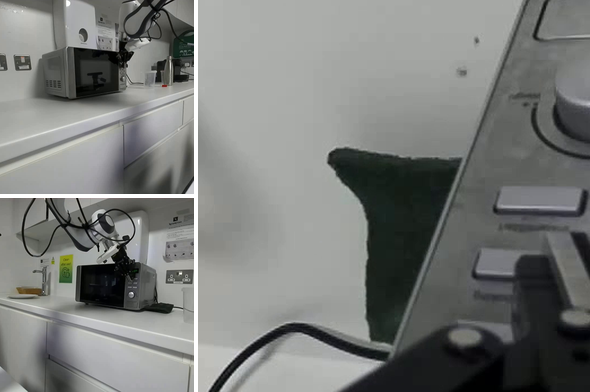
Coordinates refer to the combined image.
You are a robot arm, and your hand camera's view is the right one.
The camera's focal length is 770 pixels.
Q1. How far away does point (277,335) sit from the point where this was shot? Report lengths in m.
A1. 0.570

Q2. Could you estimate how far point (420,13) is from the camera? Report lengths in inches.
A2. 12.8

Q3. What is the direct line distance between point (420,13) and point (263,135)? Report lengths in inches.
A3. 5.0

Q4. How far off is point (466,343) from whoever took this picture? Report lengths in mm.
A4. 120

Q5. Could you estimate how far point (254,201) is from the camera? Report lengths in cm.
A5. 45.9

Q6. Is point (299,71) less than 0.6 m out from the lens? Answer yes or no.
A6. Yes

